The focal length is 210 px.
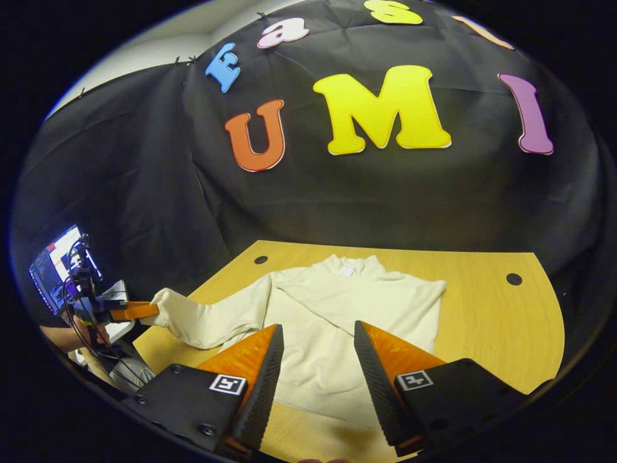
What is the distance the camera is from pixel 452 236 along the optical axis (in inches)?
21.10

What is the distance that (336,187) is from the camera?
2.122 ft

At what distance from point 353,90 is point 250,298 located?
2.415 ft

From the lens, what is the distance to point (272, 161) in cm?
70.8

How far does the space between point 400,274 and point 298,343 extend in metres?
0.334

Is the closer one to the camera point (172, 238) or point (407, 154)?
point (407, 154)

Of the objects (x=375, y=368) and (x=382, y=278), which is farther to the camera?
(x=382, y=278)

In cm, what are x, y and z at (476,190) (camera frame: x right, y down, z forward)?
(46.9, -13.7, 43.0)

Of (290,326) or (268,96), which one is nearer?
(290,326)

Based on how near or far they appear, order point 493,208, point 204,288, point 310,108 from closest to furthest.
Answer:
point 493,208
point 310,108
point 204,288

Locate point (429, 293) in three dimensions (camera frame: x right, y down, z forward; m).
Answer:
(0.281, 0.163, 0.404)

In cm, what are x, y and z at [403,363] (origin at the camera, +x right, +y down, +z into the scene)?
(4.8, 7.7, 7.8)

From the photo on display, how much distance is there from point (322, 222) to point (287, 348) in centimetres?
50.3

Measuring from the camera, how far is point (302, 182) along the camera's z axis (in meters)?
0.693

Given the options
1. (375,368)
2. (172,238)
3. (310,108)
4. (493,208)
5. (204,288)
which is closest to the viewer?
(375,368)

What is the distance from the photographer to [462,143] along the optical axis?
39.0 cm

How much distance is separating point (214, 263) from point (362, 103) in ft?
3.505

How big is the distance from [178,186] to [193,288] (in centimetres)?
64.9

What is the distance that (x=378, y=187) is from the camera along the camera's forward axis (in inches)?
22.84

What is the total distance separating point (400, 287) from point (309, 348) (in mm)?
279

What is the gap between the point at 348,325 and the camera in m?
0.378

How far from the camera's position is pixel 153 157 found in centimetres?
71.9

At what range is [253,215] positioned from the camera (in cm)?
88.8
